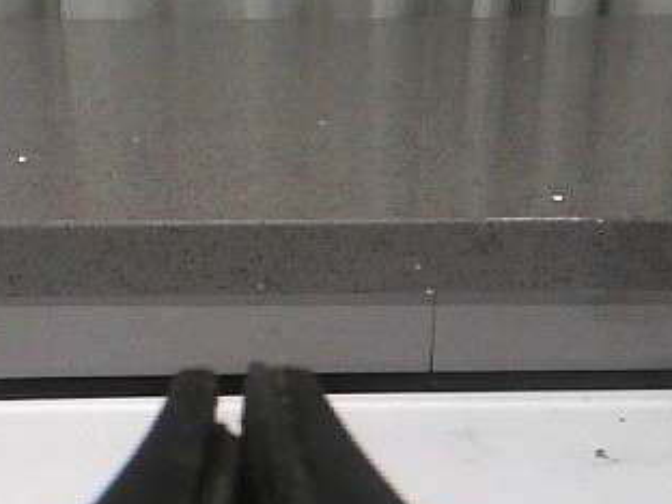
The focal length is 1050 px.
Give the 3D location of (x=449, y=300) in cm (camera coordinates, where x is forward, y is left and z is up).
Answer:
(53.9, -5.6, -2.4)

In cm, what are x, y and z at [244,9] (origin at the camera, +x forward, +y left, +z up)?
(110.5, 9.7, 25.7)

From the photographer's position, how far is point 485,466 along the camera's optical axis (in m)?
0.493

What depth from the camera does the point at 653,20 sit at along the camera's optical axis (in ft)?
3.609

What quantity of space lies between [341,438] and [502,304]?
45.0 centimetres

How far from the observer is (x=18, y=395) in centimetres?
53.8

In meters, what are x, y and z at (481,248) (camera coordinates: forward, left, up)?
(0.527, -0.071, 0.002)

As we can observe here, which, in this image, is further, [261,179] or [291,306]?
[261,179]

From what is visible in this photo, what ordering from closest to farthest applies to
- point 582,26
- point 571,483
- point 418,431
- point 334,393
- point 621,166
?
point 571,483
point 418,431
point 334,393
point 621,166
point 582,26

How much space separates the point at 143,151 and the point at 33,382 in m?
0.158

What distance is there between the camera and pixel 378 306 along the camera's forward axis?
21.24 inches

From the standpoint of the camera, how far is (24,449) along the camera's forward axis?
1.612 feet

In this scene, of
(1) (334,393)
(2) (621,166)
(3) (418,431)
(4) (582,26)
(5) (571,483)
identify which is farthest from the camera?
(4) (582,26)

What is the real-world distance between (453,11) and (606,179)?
0.600 meters

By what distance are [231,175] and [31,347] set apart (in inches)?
5.62

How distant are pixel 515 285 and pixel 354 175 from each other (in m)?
0.110

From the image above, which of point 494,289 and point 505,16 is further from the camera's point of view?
point 505,16

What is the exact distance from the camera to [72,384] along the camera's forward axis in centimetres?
54.6

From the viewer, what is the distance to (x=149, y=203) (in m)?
0.536

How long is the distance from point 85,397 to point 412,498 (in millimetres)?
180

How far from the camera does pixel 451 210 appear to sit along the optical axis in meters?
0.534

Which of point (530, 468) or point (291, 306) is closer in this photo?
point (530, 468)

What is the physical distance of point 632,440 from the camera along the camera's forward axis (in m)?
0.519
